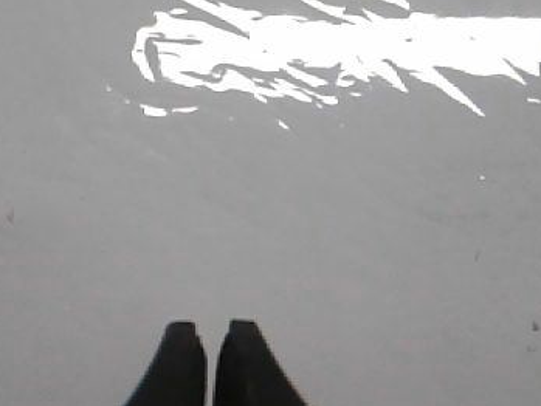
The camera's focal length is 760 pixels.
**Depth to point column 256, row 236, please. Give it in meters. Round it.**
around 0.21m

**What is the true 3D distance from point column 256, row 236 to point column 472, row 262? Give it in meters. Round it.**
around 0.06m

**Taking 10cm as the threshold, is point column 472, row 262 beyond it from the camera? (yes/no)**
yes

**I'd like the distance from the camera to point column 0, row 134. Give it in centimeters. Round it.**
around 21cm

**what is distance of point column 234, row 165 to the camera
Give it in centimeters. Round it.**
around 22cm

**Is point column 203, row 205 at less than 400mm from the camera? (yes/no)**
yes

